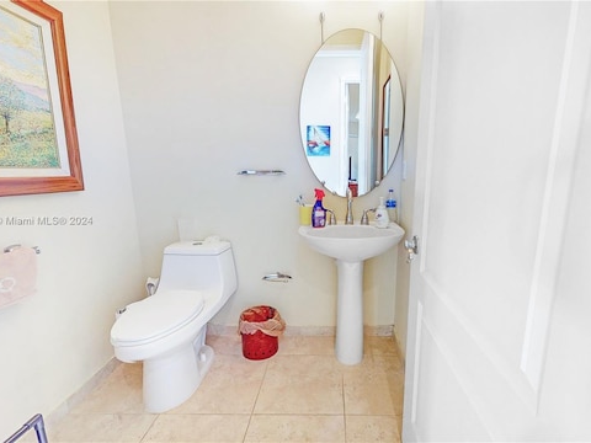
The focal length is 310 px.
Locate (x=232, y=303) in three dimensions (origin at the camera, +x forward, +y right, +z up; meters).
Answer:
(2.05, -0.39, -0.53)

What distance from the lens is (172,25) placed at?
1757 mm

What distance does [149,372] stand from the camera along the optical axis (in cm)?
149

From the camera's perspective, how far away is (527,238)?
0.46m

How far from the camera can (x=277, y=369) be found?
175 cm

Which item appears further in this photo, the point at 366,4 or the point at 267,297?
the point at 267,297

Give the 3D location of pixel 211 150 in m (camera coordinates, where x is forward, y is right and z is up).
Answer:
(1.85, -0.47, 0.41)

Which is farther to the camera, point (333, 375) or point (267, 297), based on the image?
point (267, 297)

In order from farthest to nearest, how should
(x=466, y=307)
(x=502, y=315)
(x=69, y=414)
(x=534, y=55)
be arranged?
(x=69, y=414), (x=466, y=307), (x=502, y=315), (x=534, y=55)

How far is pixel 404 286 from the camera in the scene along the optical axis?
5.50ft

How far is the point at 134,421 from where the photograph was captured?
1.48 m

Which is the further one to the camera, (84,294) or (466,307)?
(84,294)

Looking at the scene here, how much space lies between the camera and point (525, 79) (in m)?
0.46

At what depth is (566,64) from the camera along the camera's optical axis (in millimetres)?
375

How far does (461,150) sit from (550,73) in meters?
0.28

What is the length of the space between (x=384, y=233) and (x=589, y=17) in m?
1.24

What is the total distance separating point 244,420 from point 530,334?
1.35 m

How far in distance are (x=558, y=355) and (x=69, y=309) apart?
1861mm

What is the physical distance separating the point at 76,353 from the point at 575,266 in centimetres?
198

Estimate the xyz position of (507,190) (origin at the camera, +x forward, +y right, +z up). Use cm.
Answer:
(51, 38, 6)

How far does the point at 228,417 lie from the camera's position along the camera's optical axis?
145cm

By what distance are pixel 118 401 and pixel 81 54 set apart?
5.57ft

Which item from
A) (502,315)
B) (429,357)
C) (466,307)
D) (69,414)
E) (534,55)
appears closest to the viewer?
(534,55)
